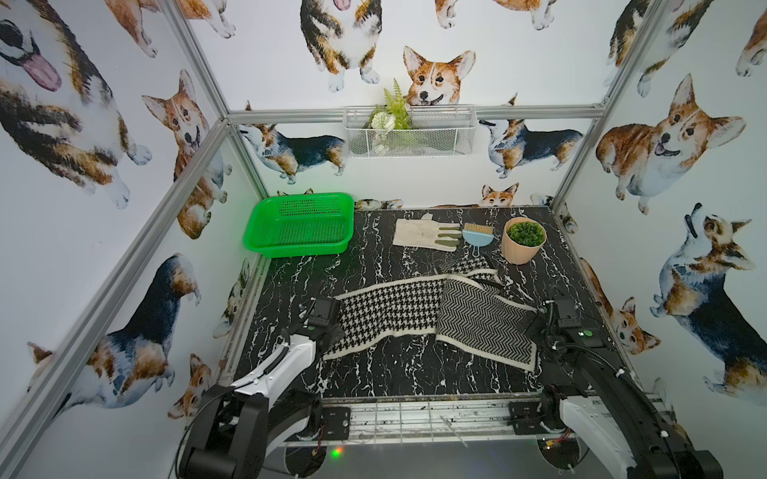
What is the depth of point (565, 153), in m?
1.097
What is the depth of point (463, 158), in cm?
93.9
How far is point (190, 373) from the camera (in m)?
0.772
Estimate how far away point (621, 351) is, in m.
0.915
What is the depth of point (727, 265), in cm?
62.9
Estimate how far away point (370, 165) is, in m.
1.123
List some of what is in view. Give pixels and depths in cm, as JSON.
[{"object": "green plastic basket", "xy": [277, 225], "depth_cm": 118.5}, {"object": "artificial fern and white flowers", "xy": [392, 117], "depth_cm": 83.3}]
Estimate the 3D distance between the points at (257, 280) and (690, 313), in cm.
125.1
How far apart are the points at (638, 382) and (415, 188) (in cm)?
95.0
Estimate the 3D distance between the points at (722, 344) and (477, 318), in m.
0.531
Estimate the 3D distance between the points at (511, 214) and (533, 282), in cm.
32.8
